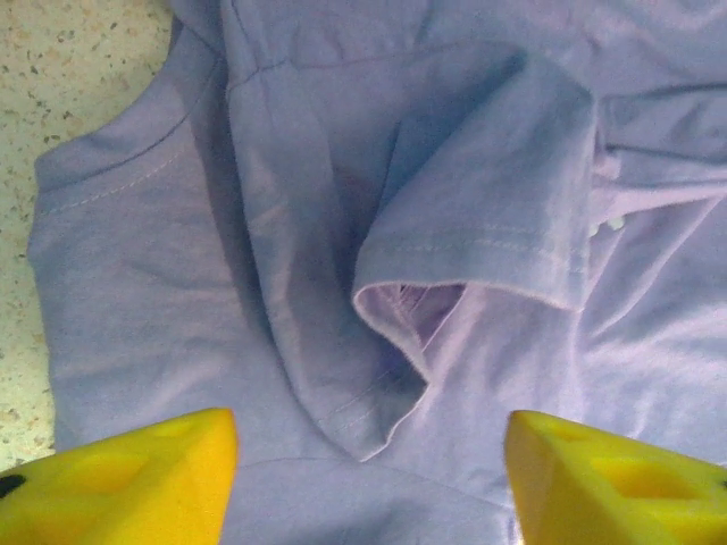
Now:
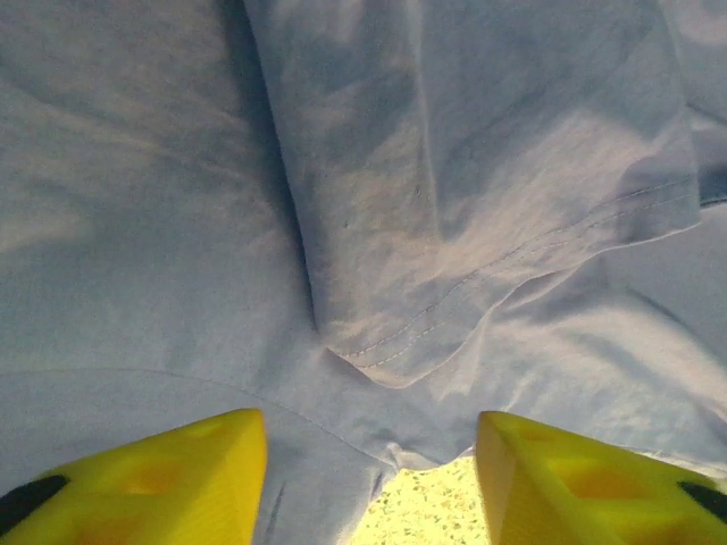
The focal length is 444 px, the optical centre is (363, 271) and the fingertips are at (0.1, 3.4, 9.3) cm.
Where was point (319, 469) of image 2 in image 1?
[449, 522]
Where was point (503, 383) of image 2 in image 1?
[620, 409]
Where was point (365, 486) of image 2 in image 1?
[497, 534]
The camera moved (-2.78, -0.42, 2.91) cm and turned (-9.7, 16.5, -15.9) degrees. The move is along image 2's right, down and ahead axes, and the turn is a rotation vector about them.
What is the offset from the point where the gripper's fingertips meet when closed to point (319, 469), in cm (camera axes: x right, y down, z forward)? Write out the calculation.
Match in image 1: (449, 522)
Lens distortion: small
Corrected for the turn = (449, 522) rotated by (9.7, -16.5, 15.9) degrees = (263, 428)
Parallax in x = 263 - 319 = -56 px
Pixels from centre = 263 - 363 = -100 px
Depth = (focal length · move right - pixels from centre · move ahead) / parallax = (444 · (-2.78) - (-100) · 2.91) / (-56) = (-1234.32 - (-291)) / (-56) = -943.32 / (-56) = 16.8 cm
Right of the camera = (x - centre x) · depth / focal length = (319 - 363) · 16.8 / 444 = -1.7 cm
Down from the camera = (y - centre y) · depth / focal length = (469 - 271) · 16.8 / 444 = 7.5 cm
From the fingertips = (right, down, depth) - fingertips = (-1.7, 7.5, 16.8) - (0.1, 3.4, 9.3) = (-1.8, 4.1, 7.5) cm
Between the fingers? no
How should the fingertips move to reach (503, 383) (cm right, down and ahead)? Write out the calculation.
Match in image 1: (620, 409)
Lens distortion: small
Corrected for the turn = (620, 409) rotated by (9.7, -16.5, 15.9) degrees = (434, 360)
Parallax in x = 434 - 503 = -69 px
Pixels from centre = 434 - 363 = 71 px
Depth = (focal length · move right - pixels from centre · move ahead) / parallax = (444 · (-2.78) - 71 · 2.91) / (-69) = (-1234.32 - 206.61) / (-69) = -1440.93 / (-69) = 20.9 cm
Right of the camera = (x - centre x) · depth / focal length = (503 - 363) · 20.9 / 444 = 6.6 cm
Down from the camera = (y - centre y) · depth / focal length = (383 - 271) · 20.9 / 444 = 5.3 cm
From the fingertips = (right, down, depth) - fingertips = (6.6, 5.3, 20.9) - (0.1, 3.4, 9.3) = (6.5, 1.9, 11.6) cm
Between the fingers? no
